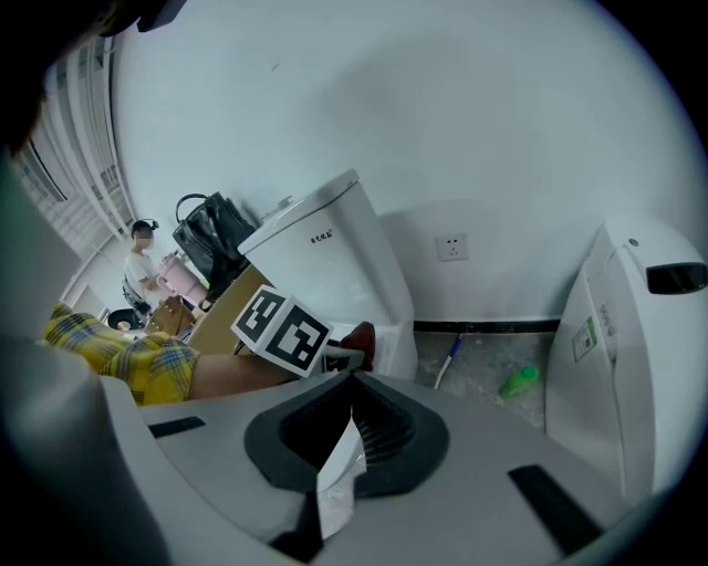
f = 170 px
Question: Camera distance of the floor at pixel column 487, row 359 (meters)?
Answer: 0.519

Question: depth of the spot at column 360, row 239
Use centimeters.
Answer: 26.4

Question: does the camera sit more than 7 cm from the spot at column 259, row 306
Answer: yes

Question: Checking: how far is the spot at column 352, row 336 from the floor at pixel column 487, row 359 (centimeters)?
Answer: 60.4

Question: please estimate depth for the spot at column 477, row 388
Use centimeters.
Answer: 47.2

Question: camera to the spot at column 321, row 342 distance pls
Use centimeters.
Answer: 17.3

